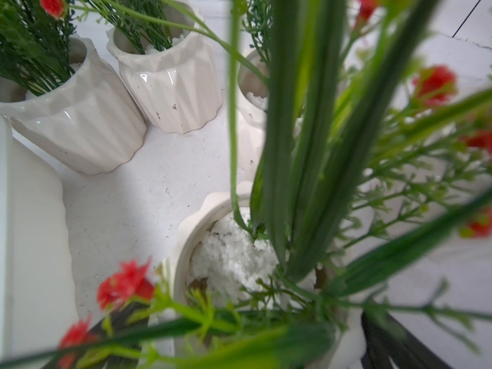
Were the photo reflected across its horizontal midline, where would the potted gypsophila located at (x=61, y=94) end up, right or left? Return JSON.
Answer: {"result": "left"}
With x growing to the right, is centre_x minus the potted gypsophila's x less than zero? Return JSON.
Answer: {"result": "no"}
